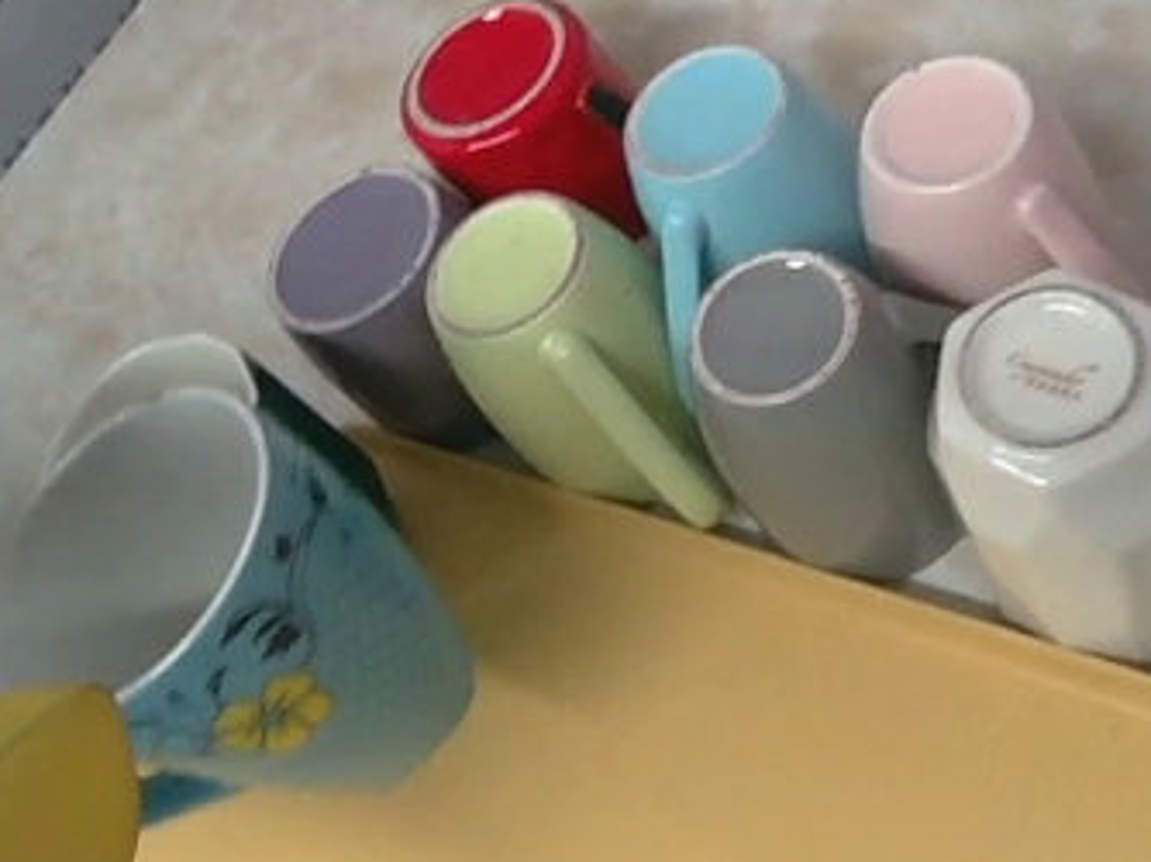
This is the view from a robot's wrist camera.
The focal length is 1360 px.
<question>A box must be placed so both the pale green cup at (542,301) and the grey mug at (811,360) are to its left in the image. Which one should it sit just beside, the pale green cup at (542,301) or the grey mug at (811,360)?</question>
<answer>the grey mug</answer>
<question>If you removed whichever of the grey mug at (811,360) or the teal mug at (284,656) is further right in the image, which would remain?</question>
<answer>the teal mug</answer>
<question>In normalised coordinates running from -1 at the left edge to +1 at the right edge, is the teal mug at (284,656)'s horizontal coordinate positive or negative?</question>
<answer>negative</answer>
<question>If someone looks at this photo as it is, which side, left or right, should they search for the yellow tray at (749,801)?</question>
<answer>right</answer>
